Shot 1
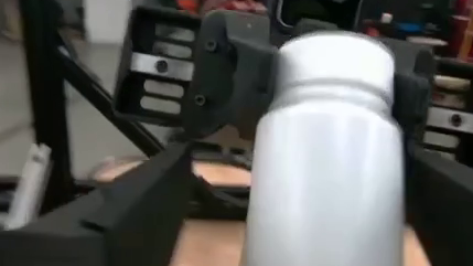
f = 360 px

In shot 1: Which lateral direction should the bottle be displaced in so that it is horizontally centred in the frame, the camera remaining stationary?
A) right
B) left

B)

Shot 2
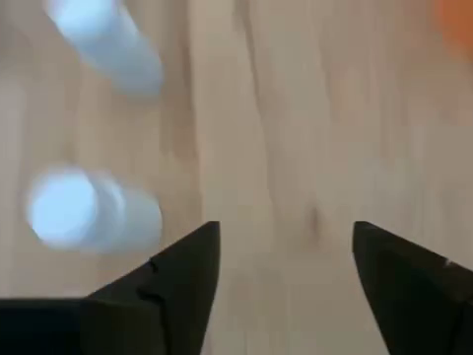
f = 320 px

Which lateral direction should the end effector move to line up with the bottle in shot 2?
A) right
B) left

B)

